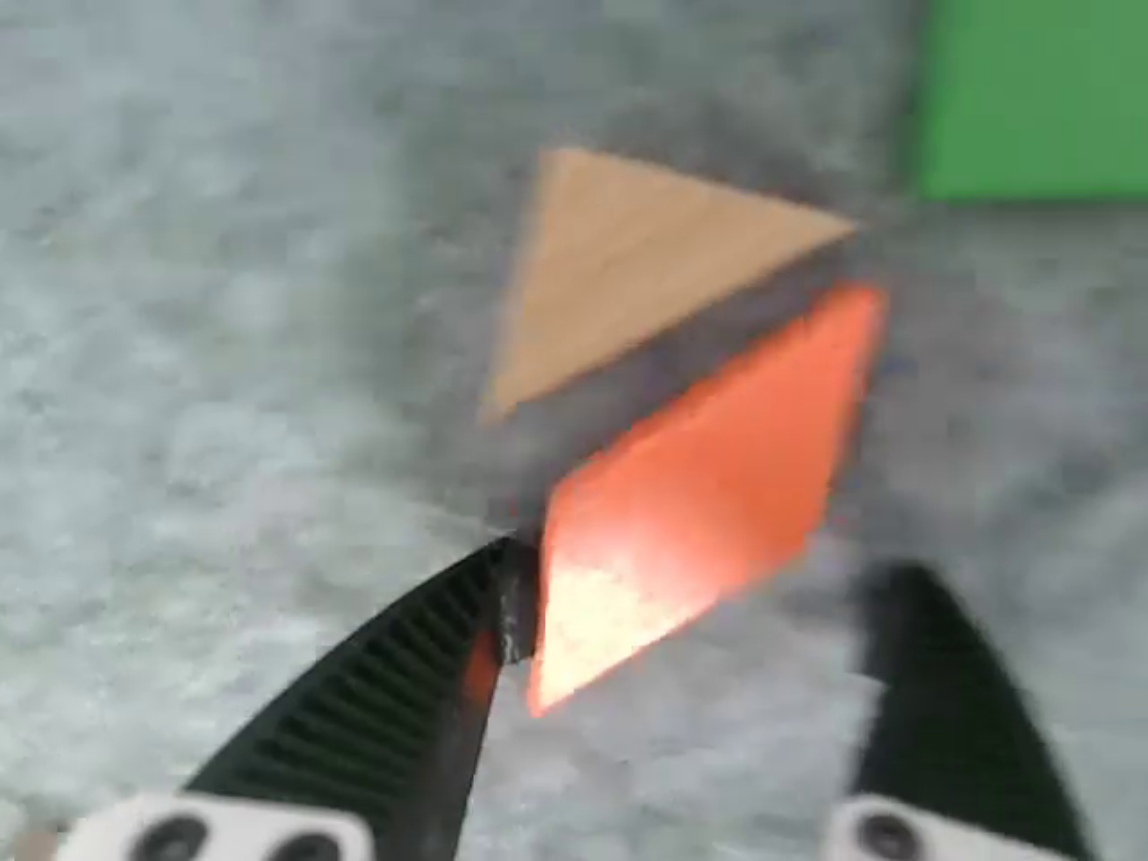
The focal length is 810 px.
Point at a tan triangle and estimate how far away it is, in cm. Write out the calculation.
Location: (628, 269)
Edges: (581, 148), (674, 324)
Size in pixels = sqrt((674 - 581)^2 + (324 - 148)^2) = 199 px
Physical size: about 2.4 cm
Depth = focal length * physical size / size in pixels = 810 * 2.4 / 199 = 9.8 cm
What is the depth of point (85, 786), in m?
0.145
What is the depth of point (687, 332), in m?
0.103
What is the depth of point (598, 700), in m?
0.125
